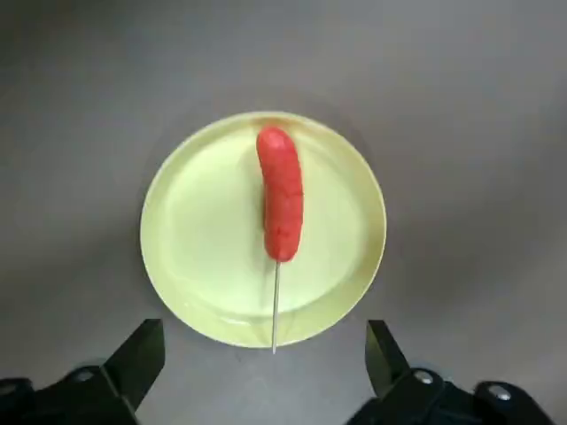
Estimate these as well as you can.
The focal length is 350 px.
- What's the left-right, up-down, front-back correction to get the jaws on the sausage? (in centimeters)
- 0cm right, 5cm up, 9cm forward
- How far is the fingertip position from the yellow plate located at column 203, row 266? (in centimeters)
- 13cm
